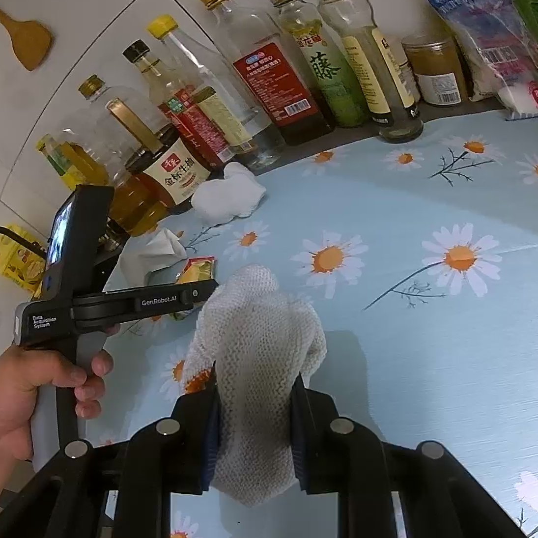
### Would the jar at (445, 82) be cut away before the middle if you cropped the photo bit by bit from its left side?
no

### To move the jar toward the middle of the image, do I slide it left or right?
left

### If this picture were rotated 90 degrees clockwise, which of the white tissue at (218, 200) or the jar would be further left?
the white tissue

